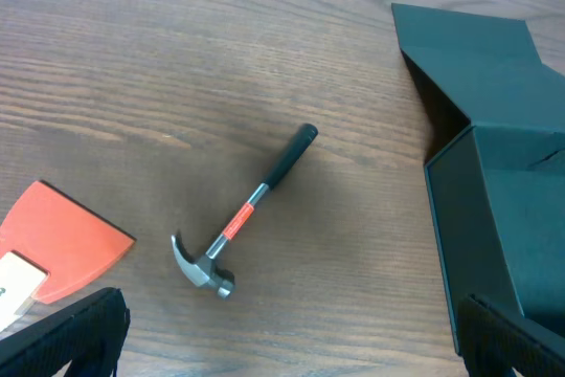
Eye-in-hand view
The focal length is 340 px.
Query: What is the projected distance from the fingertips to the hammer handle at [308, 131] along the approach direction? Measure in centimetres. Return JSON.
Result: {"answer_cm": 26.1}
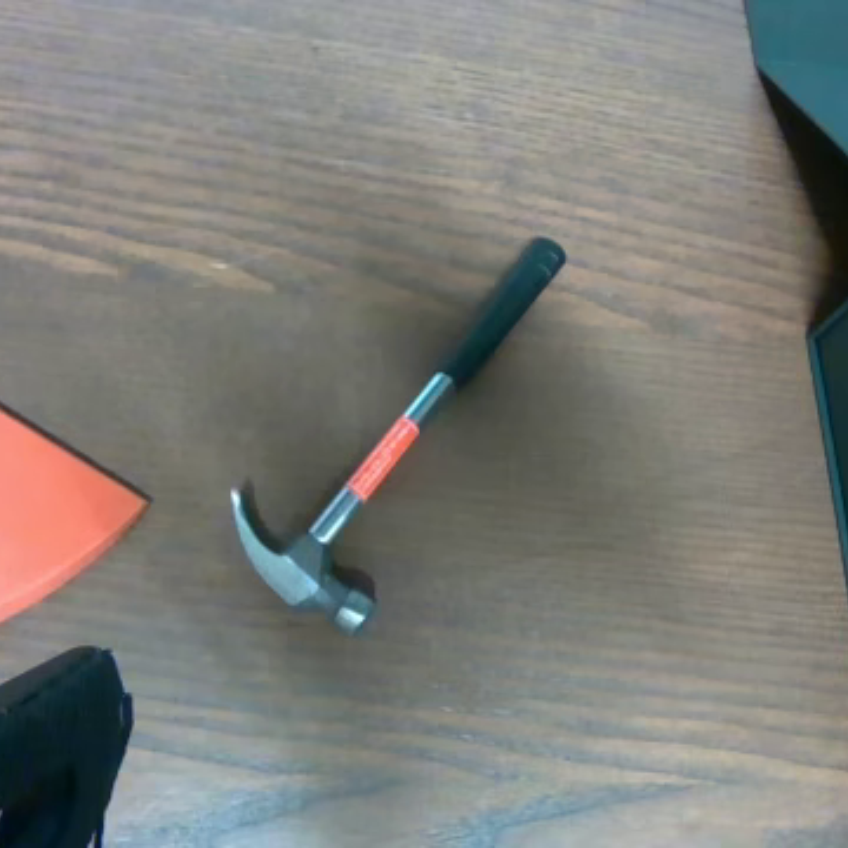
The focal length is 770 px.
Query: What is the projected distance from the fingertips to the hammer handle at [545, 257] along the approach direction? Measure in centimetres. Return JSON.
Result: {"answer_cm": 26.1}
